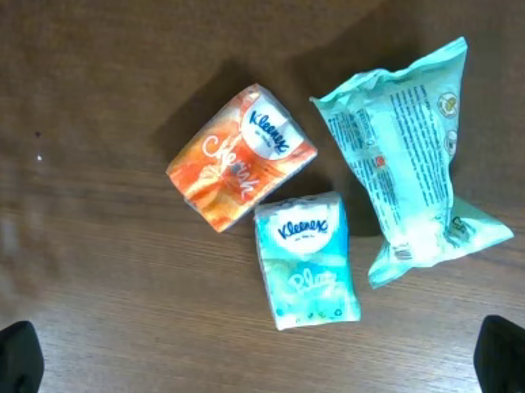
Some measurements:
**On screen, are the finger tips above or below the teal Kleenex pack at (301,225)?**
below

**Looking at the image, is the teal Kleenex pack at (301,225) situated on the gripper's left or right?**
right

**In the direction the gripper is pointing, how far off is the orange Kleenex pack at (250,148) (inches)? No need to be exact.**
approximately 6 in

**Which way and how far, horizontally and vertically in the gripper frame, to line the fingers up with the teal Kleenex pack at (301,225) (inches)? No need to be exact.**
1 in to the right, 2 in down

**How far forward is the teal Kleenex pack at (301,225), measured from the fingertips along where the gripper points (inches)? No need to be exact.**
approximately 6 in

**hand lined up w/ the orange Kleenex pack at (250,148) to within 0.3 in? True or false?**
false

